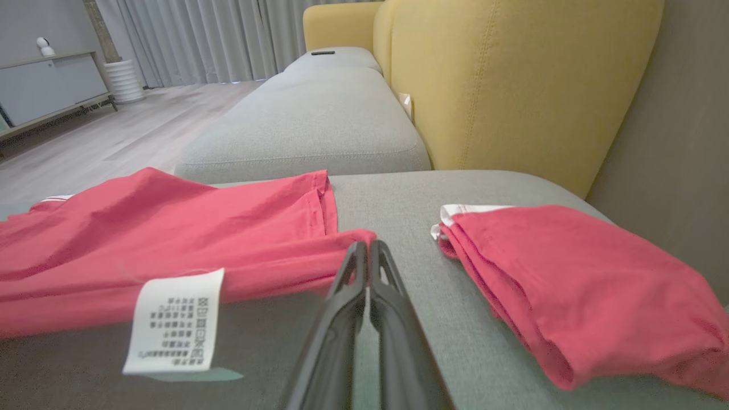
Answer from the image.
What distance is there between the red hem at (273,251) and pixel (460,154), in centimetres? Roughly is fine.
About 46 centimetres
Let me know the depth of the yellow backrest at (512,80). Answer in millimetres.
About 430 millimetres
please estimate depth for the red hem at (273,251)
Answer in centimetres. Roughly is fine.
About 17 centimetres
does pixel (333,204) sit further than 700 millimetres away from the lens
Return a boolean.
False
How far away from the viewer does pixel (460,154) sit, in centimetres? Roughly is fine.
About 53 centimetres
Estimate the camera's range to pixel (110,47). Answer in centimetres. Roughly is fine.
About 256 centimetres
